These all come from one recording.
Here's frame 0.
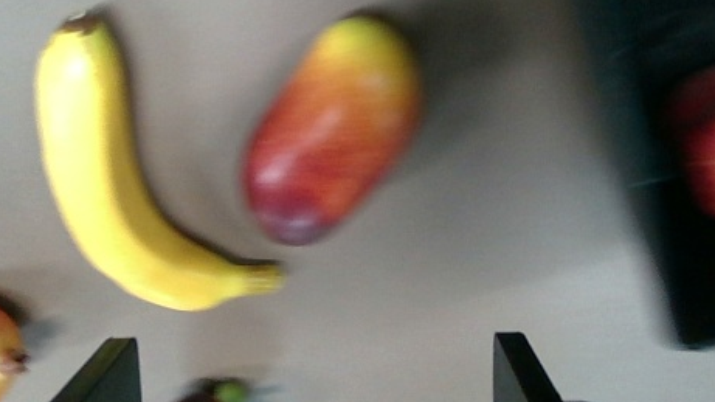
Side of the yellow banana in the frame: left.
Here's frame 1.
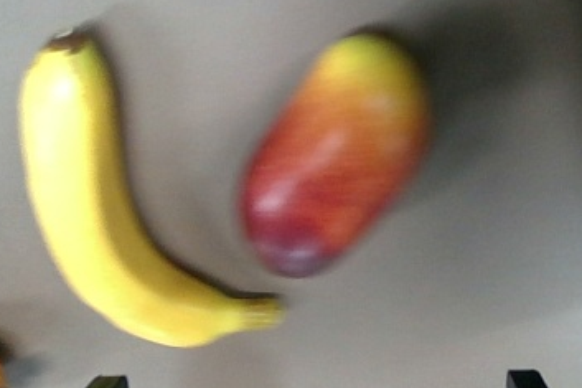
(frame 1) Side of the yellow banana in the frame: left.
